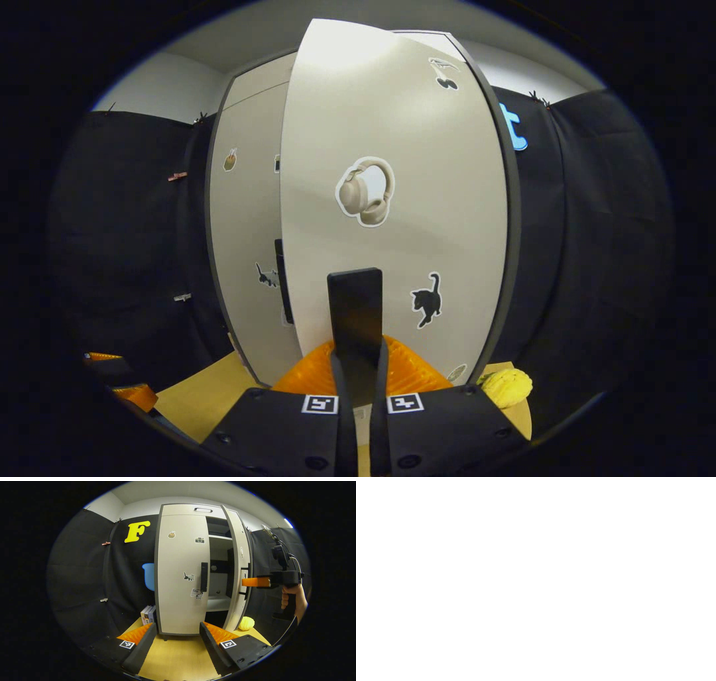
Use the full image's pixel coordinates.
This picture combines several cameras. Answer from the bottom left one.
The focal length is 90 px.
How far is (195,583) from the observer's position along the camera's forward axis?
42.4 centimetres

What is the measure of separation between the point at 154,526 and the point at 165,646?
4.128 ft

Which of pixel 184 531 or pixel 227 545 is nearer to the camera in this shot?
pixel 184 531

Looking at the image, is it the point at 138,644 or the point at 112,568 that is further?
the point at 112,568

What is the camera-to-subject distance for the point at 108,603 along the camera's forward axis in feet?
2.595

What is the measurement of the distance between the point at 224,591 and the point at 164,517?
2.609 ft

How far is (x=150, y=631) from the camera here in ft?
0.366

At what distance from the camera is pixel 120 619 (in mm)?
900

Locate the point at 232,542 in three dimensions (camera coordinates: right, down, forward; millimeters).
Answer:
(347, -283, 431)

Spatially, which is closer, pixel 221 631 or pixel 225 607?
pixel 221 631

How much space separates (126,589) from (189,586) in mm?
742

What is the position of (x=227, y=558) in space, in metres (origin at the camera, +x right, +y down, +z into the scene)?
(0.431, -0.233, 0.661)

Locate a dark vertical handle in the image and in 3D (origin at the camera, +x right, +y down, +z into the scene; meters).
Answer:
(204, 577), at (0.119, -0.025, 0.380)

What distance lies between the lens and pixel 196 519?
1.215ft

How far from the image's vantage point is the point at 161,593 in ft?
1.479

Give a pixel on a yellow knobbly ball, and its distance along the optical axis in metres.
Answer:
[246, 623], 0.475 metres

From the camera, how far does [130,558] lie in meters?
0.802

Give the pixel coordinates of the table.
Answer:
[178,659]

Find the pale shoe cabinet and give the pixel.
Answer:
(192, 508)

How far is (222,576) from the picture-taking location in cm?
70.2

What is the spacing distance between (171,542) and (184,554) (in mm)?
99
